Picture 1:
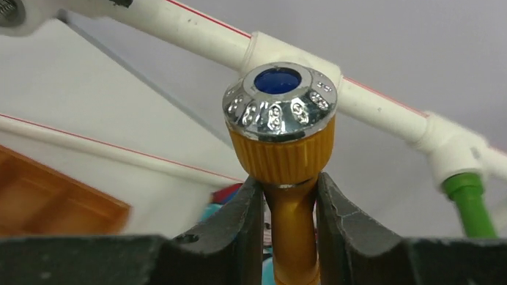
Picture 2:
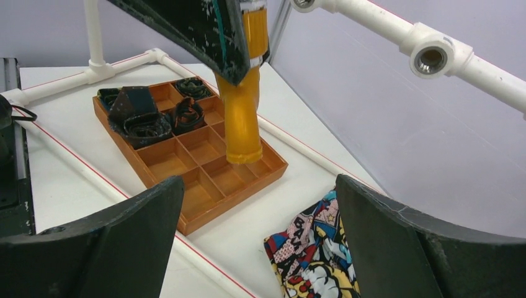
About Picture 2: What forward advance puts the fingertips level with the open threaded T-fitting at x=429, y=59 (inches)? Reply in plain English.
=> The open threaded T-fitting at x=429, y=59: 6.1 in.
